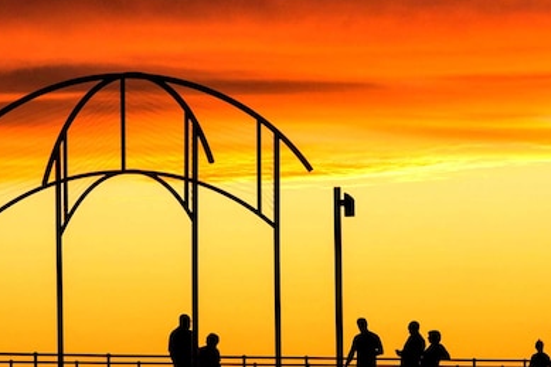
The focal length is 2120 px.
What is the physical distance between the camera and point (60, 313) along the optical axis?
3678 cm

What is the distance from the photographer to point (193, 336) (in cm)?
3546

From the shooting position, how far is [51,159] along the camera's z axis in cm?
3751

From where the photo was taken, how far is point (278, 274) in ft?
122

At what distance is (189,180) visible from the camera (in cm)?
3744
